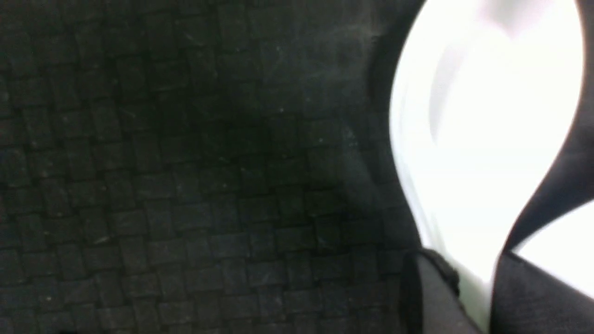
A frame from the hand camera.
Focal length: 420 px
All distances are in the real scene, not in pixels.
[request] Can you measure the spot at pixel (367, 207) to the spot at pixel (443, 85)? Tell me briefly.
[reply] Looks like 0.042 meters.
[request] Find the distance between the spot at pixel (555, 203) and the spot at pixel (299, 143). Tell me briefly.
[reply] I'd say 0.079 meters.
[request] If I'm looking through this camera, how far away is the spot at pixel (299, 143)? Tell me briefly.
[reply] Roughly 0.127 meters.
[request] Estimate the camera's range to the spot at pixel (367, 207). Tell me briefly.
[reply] About 0.130 meters.
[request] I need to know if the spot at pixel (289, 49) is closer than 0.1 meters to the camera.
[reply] No.
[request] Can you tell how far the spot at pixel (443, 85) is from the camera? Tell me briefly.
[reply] Close to 0.122 meters.
